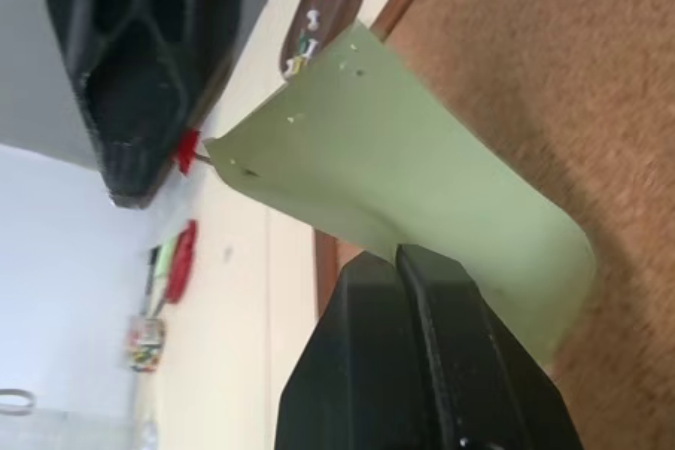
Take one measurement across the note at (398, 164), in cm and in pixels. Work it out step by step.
Actual size: about 8.1 cm
Endpoints: (273, 93), (593, 275)
Size in the image = sqrt((593 - 273)^2 + (275 - 93)^2) = 368 px
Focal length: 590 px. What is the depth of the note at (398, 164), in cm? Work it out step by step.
Distance = focal length * actual size / size in the image = 590 * 8.1 / 368 = 13.0 cm
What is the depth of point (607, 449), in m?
0.12
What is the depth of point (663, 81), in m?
0.13
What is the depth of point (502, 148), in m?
0.17
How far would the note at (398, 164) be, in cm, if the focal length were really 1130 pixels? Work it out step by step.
Distance = focal length * actual size / size in the image = 1130 * 8.1 / 368 = 24.9 cm
